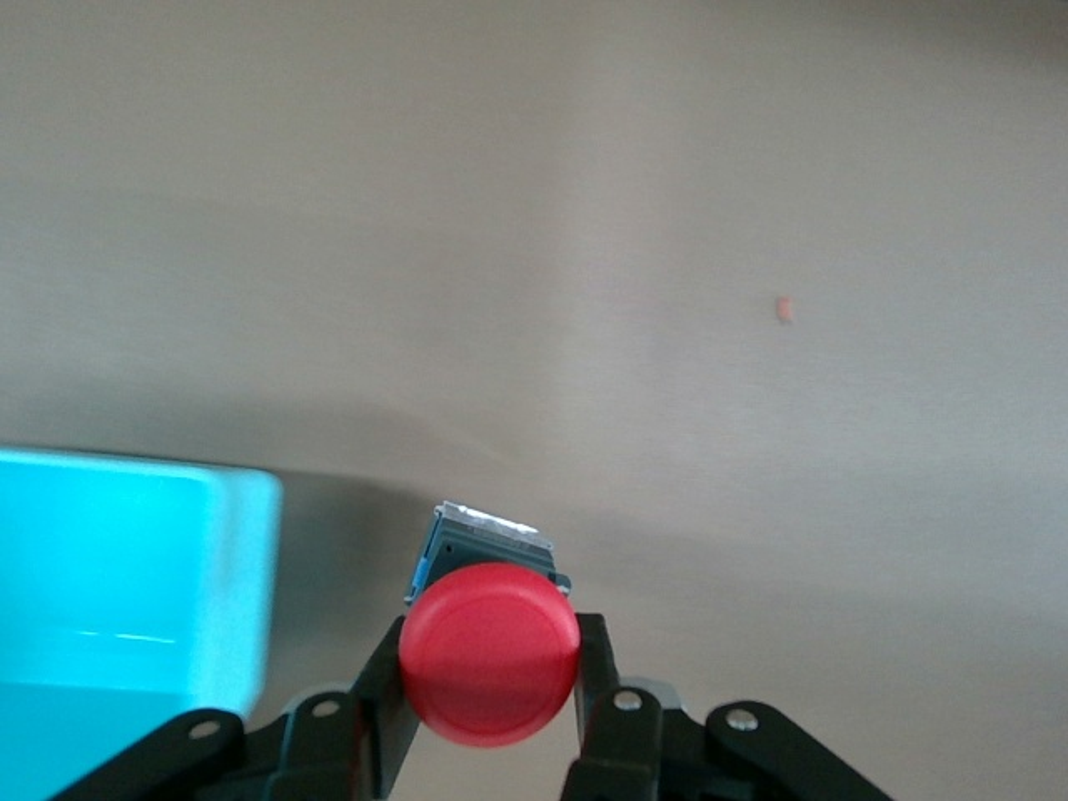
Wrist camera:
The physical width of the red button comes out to 3.7 centimeters.
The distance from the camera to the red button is 13.1 centimeters.
